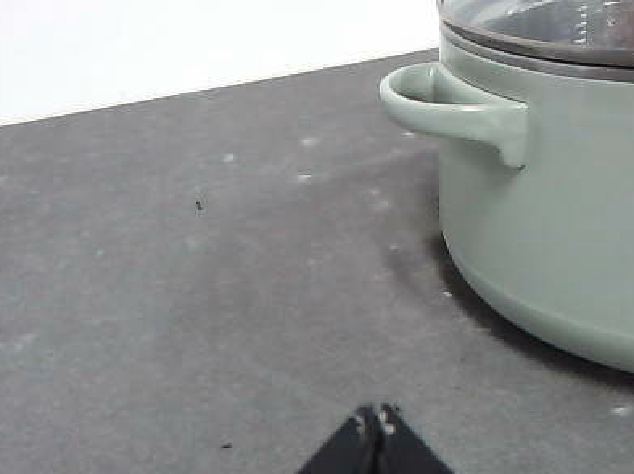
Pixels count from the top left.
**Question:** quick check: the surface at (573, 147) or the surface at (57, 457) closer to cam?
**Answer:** The surface at (573, 147).

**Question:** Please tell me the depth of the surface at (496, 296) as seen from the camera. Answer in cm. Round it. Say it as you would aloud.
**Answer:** Thirty-two centimetres.

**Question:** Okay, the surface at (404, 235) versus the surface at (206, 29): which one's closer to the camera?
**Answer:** The surface at (404, 235).

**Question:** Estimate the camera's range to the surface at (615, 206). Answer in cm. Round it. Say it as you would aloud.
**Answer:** Twenty-five centimetres.

